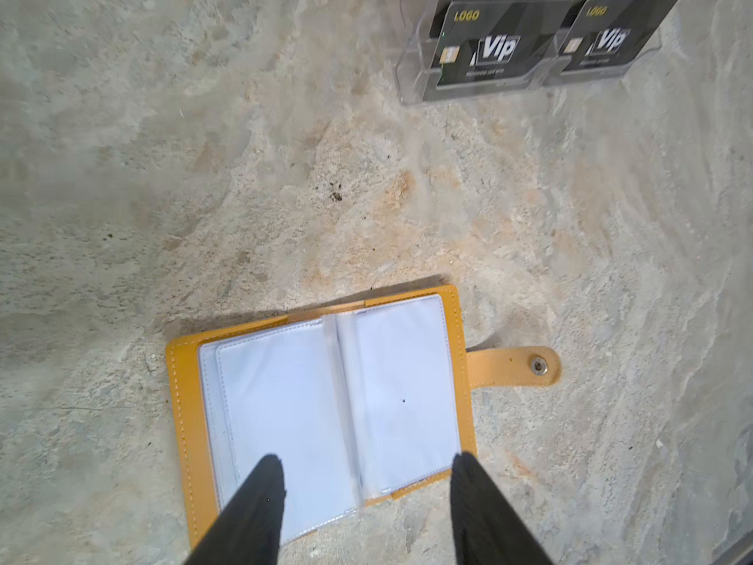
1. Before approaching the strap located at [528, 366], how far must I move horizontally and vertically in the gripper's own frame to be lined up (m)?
Right by 0.09 m, down by 0.07 m.
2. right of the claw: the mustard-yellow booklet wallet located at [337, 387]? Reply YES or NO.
NO.
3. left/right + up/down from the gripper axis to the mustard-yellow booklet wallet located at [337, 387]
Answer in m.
Left by 0.02 m, down by 0.06 m.
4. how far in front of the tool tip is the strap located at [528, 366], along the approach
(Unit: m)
Around 0.10 m.
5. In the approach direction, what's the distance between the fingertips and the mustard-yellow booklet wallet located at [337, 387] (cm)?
Around 9 cm.
